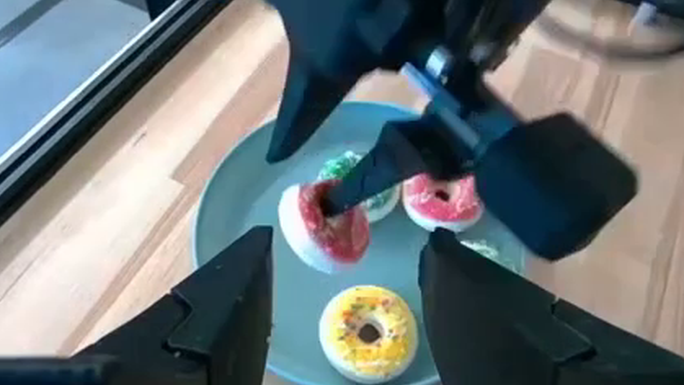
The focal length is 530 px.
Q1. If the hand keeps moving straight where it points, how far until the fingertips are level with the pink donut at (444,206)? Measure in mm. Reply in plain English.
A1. The fingertips would draw even with the pink donut at (444,206) after a forward move of 186 millimeters.

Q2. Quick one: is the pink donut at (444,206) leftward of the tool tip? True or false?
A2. False.

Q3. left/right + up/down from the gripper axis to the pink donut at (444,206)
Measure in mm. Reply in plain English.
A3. The in-plane displacement from the gripper axis to the pink donut at (444,206) amounts to 70 millimeters to the right and 73 millimeters down.

